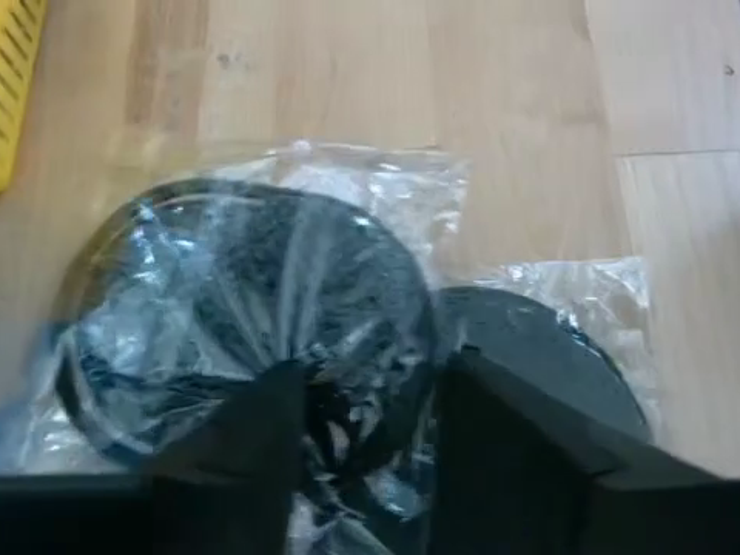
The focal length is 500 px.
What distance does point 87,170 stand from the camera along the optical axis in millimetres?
123

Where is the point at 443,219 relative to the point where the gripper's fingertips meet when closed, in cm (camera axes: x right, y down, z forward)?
(1.5, -3.3, 0.7)

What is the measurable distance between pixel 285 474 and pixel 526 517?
0.125ft

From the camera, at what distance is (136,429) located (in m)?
0.098

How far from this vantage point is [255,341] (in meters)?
0.100

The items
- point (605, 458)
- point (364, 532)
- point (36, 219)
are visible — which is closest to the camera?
point (605, 458)

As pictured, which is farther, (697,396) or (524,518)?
(697,396)

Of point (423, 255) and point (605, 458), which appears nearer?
point (605, 458)

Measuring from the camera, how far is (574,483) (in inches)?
2.51

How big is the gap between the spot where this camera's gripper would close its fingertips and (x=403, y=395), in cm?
1.3

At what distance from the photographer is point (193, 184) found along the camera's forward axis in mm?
111

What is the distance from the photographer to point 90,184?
0.122 m

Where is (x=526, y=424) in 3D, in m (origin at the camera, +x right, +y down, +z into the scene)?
(0.023, 0.022, 0.075)

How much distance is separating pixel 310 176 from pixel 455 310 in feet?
0.145

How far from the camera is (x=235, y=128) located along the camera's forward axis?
0.125 metres

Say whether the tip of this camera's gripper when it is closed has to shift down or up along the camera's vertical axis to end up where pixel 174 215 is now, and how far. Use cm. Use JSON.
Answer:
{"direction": "up", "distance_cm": 3.4}

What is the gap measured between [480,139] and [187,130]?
7.4 cm

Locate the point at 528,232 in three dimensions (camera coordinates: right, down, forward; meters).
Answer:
(0.036, -0.011, 0.119)

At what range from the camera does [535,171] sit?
123 millimetres

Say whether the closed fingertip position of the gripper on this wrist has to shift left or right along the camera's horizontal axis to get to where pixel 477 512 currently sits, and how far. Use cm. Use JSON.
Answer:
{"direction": "right", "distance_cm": 1.8}

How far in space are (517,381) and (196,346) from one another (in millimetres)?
63

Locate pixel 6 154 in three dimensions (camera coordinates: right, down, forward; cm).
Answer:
(-9.3, -3.1, 12.0)

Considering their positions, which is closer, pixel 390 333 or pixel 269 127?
pixel 390 333

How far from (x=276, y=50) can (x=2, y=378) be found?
107mm

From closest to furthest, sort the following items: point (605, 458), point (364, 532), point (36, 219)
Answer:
1. point (605, 458)
2. point (364, 532)
3. point (36, 219)

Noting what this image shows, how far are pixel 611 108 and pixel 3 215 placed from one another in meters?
0.155

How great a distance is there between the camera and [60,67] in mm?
129
